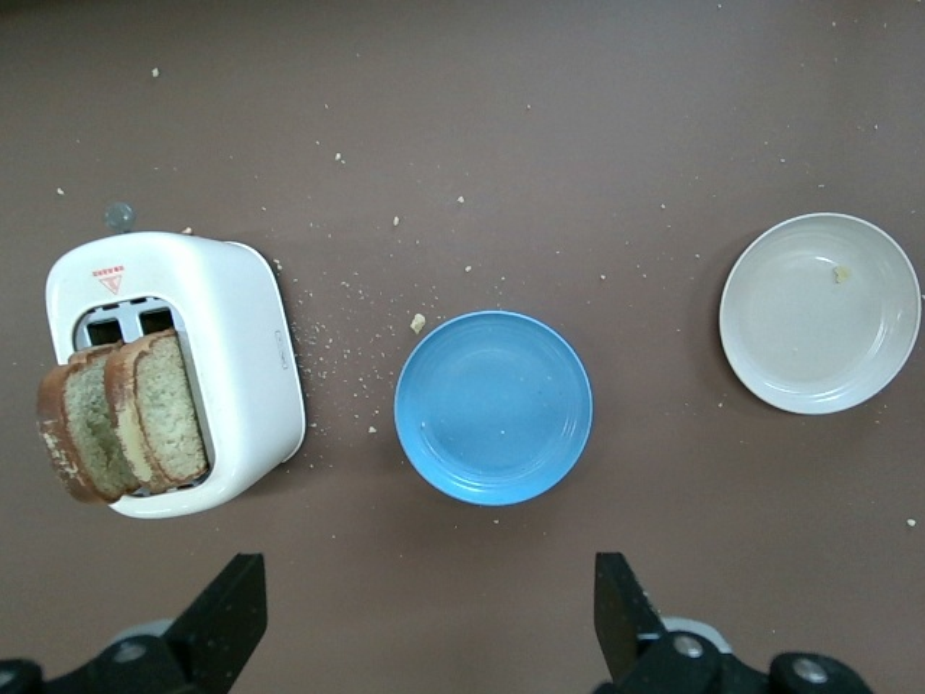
With respect to the fingertips, the slice shows up on the left side of the frame.
Sliding the toaster over to the blue plate @ (493,393) would move it in the image in this vertical direction: down.
Looking at the gripper, you'd find the toaster off to the left in this shot.
the depth move for the slice to reach the blue plate @ (493,393), relative to the camera, is farther
